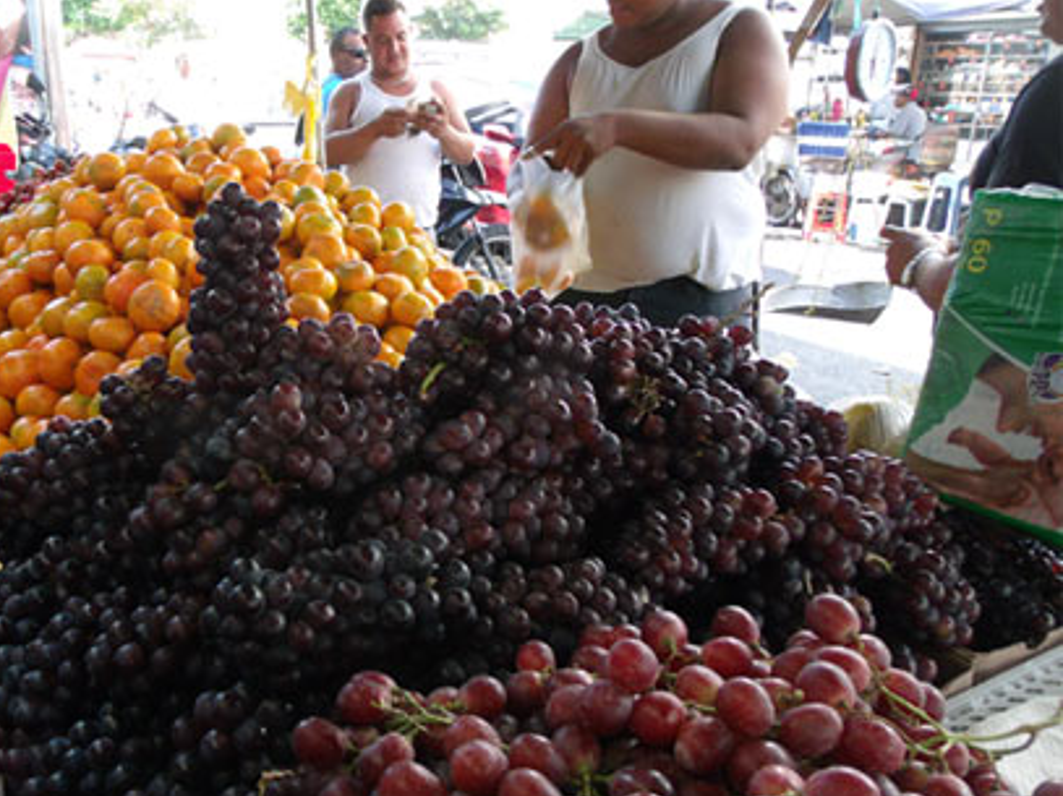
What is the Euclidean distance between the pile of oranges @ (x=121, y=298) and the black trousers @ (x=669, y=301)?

1.19 m

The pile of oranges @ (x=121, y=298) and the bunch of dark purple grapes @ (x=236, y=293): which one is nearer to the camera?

the bunch of dark purple grapes

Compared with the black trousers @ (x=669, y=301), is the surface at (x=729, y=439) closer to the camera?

yes

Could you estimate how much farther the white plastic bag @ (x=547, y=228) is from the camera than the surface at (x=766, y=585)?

1.03 m

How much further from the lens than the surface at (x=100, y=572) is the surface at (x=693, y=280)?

1.19 m

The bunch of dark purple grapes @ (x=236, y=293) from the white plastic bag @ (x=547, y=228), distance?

1.14 m

